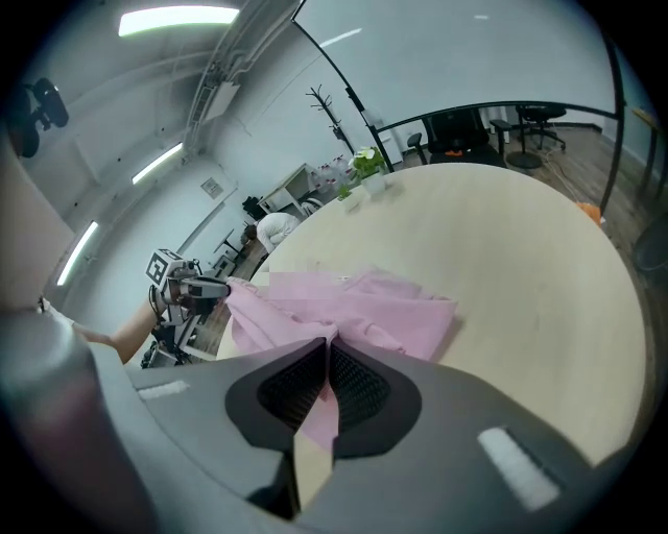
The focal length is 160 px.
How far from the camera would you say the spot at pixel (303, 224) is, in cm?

Maybe 67.1 cm.

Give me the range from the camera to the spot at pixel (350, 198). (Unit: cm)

Looks like 47.6 cm.

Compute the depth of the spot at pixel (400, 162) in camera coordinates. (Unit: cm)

I'd say 218.9 cm.

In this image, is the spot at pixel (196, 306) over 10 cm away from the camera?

yes

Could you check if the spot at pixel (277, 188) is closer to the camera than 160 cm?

no

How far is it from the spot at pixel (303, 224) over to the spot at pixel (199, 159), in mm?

5324 mm or so.

